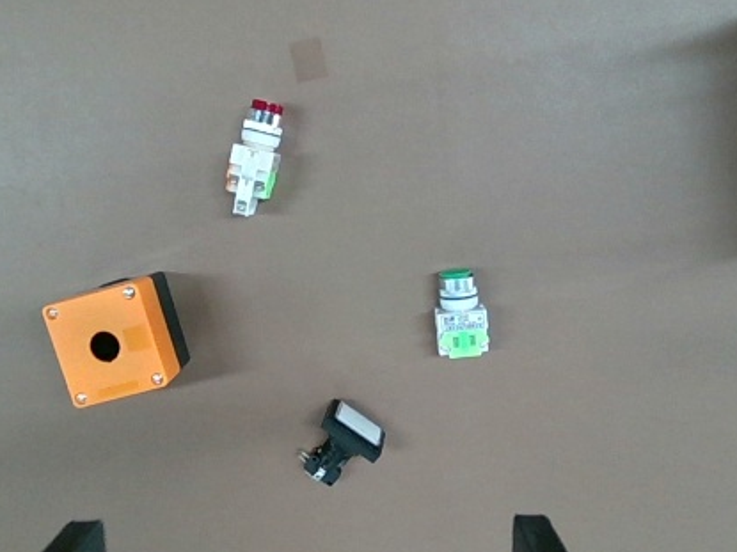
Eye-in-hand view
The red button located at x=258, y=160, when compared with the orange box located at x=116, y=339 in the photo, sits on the right.
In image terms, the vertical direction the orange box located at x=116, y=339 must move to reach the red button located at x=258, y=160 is up.
